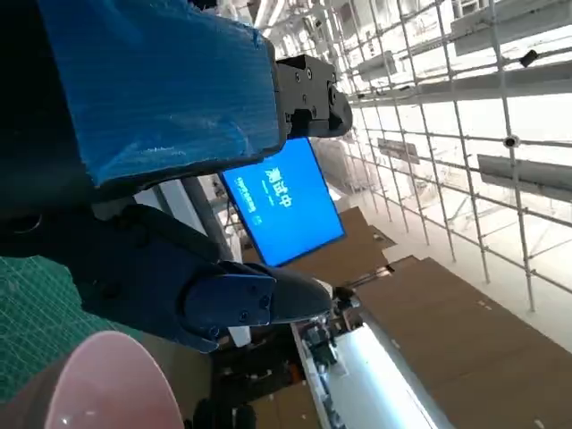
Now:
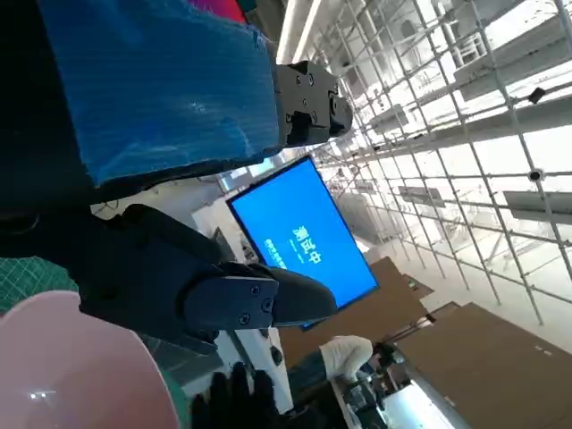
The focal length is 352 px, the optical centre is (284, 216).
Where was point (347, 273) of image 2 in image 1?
[316, 219]
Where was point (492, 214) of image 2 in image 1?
[462, 176]
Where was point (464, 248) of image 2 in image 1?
[430, 205]
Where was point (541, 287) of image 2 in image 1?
[494, 249]
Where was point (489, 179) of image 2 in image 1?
[466, 140]
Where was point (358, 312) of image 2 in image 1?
[323, 257]
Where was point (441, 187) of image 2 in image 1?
[418, 143]
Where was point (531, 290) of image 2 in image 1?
[484, 251]
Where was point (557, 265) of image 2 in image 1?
[512, 230]
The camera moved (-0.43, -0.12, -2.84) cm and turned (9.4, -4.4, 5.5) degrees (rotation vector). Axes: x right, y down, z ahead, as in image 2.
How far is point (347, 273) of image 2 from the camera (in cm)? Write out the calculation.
In image 1: (316, 219)
Lens distortion: small
Without the rotation = (316, 219) rotated by (-9.4, 4.4, -5.5) degrees = (347, 273)
Disparity in x = 347 - 347 = 0 px, too small to triangulate
Estimated depth ≈ 135.9 cm
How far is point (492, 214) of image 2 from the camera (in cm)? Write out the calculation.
In image 1: (462, 176)
Lens distortion: small
Without the rotation = (462, 176) rotated by (-9.4, 4.4, -5.5) degrees = (493, 215)
Disparity in x = 493 - 492 = 1 px, too small to triangulate
Estimated depth ≈ 352.4 cm
